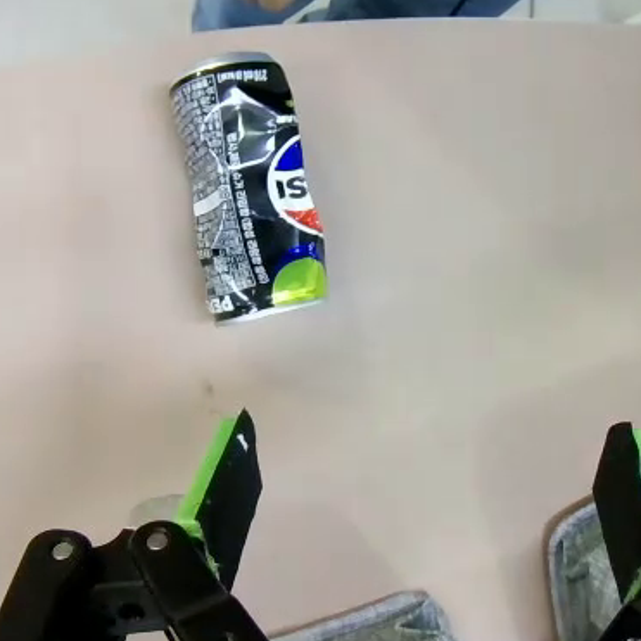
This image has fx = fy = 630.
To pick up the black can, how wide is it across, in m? approx. 0.053 m
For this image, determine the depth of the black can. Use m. approx. 0.272 m
